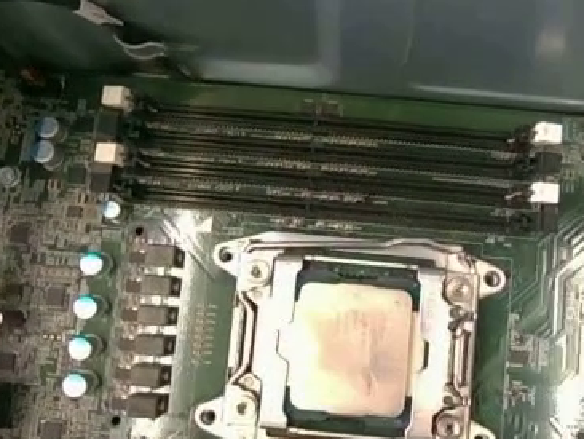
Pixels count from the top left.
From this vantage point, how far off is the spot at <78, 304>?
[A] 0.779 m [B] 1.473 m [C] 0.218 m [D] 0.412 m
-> C
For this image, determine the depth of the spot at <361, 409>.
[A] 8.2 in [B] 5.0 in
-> A
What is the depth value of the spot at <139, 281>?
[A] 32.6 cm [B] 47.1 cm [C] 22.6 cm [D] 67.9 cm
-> C
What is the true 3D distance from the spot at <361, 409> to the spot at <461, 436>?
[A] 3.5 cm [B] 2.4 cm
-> A
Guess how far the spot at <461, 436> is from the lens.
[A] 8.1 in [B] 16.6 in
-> A
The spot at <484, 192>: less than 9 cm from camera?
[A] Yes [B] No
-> B
